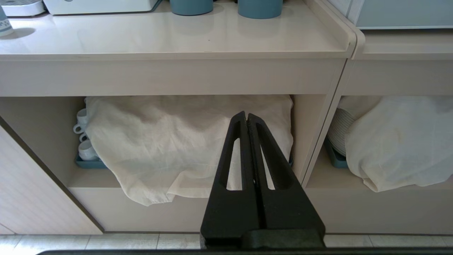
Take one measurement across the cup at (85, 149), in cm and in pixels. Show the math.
True size ≈ 7.4 cm
Opposite edges: (81, 142), (91, 160)
Size in the image = √((91 - 81)² + (160 - 142)²) = 21 px
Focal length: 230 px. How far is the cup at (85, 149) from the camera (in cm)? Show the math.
Depth = focal length × true size / size in the image = 230 × 7.4 / 21 = 81.0 cm
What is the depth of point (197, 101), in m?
0.804
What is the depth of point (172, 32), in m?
0.534
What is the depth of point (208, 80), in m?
0.499
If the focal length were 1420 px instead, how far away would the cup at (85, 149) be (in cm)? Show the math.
Depth = focal length × true size / size in the image = 1420 × 7.4 / 21 = 500.4 cm
